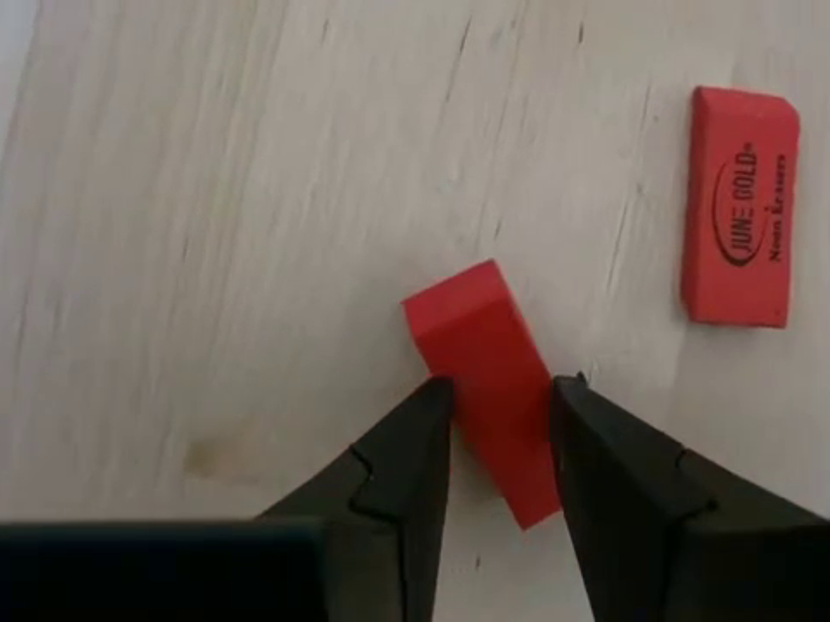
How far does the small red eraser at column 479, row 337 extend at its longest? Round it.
5 cm

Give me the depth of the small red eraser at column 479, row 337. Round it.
10 cm

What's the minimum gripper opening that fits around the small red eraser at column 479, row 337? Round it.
2 cm

